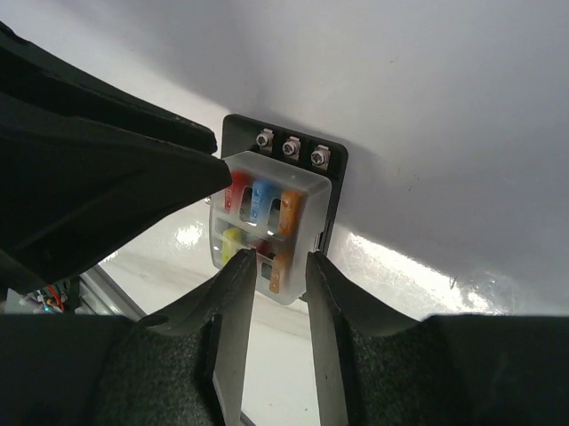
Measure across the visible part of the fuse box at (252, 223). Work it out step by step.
Physical span ≈ 5.3 cm
Edge pixels: (211, 210), (318, 244)
Span in the image = √((318 − 211)² + (244 − 210)²) = 112 px
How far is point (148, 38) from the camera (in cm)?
19.8
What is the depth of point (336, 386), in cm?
6.9
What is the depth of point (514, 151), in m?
0.117
